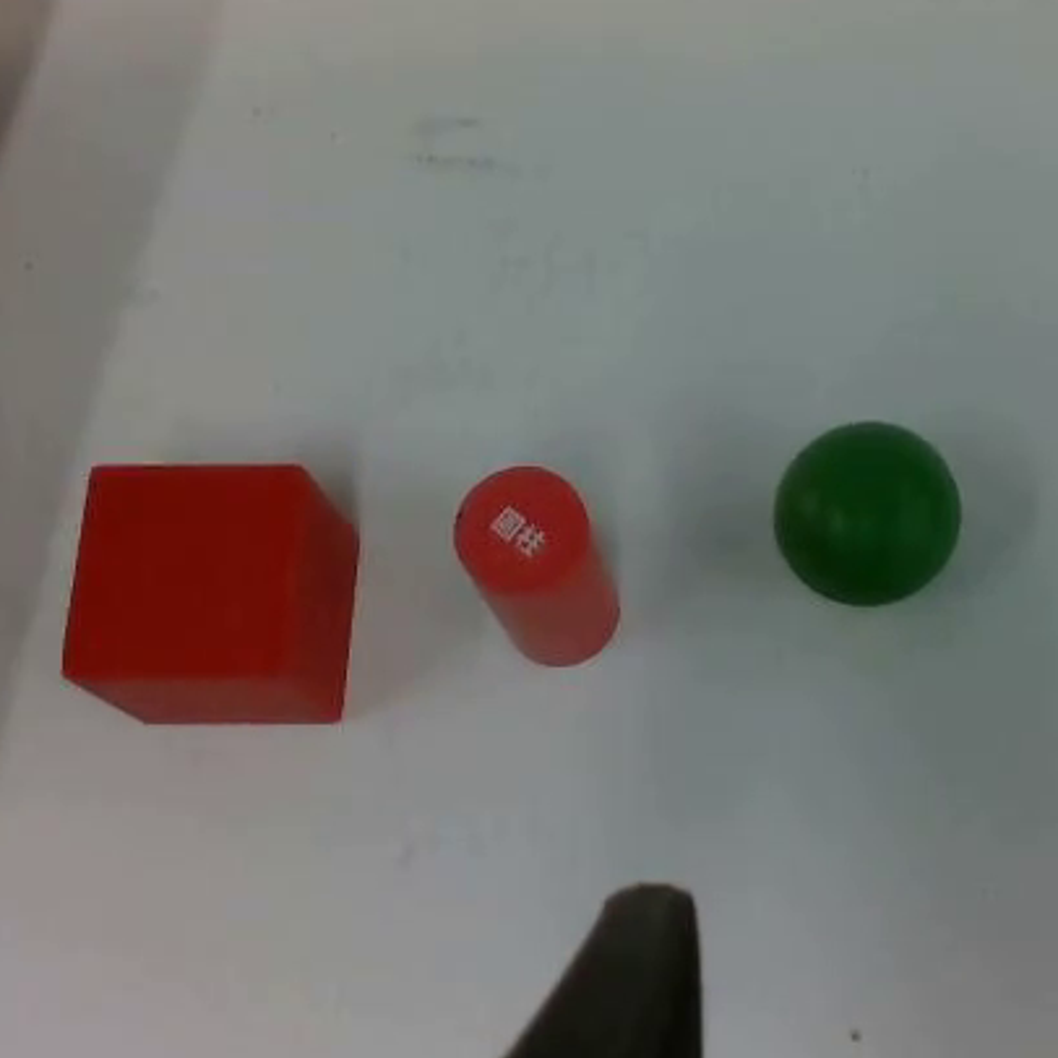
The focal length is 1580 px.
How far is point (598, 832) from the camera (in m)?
0.379
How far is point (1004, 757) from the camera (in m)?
0.383
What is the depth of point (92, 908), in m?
0.377
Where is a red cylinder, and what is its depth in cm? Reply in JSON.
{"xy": [538, 566], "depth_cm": 33.7}
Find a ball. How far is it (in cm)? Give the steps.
Pixel: (866, 512)
Edge pixels: (775, 513), (960, 513)
Size in pixels = 960 - 775 = 185 px
Actual size ~ 4.4 cm
Depth = focal length * actual size / size in pixels = 1580 * 4.4 / 185 = 37.6 cm
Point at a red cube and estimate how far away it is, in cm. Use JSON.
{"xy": [212, 592], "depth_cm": 35.0}
